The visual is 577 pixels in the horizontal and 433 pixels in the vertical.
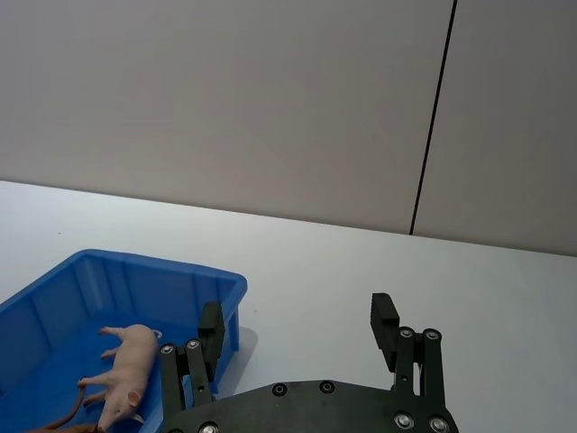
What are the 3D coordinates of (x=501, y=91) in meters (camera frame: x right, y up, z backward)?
(0.260, 0.152, -0.427)

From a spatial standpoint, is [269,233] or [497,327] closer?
[497,327]

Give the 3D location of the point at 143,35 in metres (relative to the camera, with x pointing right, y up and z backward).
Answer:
(-0.200, 0.254, -0.493)

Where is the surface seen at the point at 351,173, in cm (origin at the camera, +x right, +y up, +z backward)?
(9.4, 6.3, -52.0)

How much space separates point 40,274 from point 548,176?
0.656 meters

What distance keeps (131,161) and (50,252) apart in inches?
7.60

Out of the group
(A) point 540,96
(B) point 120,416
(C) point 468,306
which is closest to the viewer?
(B) point 120,416

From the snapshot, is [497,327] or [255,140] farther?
[255,140]

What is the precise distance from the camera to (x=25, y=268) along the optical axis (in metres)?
0.446

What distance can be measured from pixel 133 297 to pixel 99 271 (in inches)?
1.65

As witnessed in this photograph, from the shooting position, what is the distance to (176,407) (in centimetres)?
12.7

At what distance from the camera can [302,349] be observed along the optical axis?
336 mm

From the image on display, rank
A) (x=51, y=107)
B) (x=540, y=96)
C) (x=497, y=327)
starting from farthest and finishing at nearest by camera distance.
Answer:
1. (x=51, y=107)
2. (x=540, y=96)
3. (x=497, y=327)

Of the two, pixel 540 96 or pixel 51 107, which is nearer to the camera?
pixel 540 96

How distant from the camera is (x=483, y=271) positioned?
449mm

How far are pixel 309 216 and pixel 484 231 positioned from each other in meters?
0.258

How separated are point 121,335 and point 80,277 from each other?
7.8cm

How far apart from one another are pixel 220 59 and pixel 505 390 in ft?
1.621

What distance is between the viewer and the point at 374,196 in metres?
0.528

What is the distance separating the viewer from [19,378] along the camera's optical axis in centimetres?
28.5

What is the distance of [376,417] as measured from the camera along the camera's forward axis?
0.347 ft

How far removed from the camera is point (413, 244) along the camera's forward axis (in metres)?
0.502

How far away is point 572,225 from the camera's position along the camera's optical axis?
1.556 feet
